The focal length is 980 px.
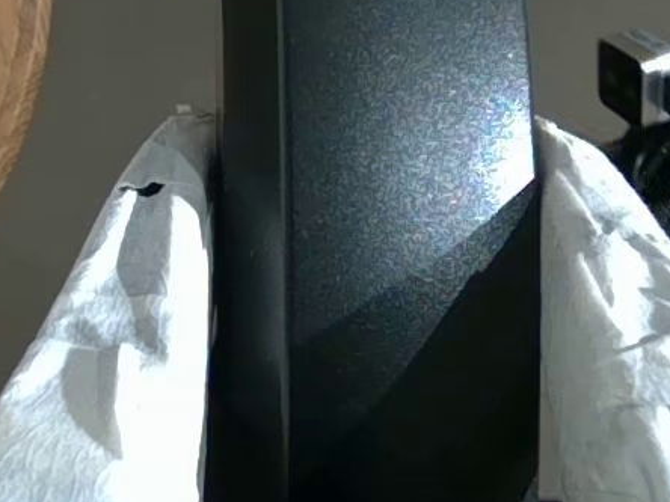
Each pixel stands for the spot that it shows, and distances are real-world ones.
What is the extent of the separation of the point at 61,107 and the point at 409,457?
3.985 feet

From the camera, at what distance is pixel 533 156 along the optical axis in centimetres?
10.2

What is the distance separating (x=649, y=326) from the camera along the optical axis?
0.269 feet

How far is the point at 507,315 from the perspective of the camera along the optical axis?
0.325 feet

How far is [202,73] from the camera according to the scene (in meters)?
1.178

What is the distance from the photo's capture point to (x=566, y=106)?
1063mm

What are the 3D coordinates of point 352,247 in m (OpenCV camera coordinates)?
(0.002, 0.000, 0.096)

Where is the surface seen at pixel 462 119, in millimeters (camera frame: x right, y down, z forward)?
(13, -13, 100)

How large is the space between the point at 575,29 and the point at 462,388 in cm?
102.4

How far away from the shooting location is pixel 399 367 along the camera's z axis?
9.6 cm

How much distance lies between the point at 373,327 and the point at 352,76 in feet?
0.082

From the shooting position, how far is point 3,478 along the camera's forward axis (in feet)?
0.219

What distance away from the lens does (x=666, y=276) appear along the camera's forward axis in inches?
3.42

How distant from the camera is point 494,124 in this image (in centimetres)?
10.1

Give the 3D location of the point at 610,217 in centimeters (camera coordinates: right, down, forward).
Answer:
(2.6, -0.3, 9.4)

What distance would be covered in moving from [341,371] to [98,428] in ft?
0.099

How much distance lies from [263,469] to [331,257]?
2.1cm

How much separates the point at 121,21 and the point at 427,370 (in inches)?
47.00
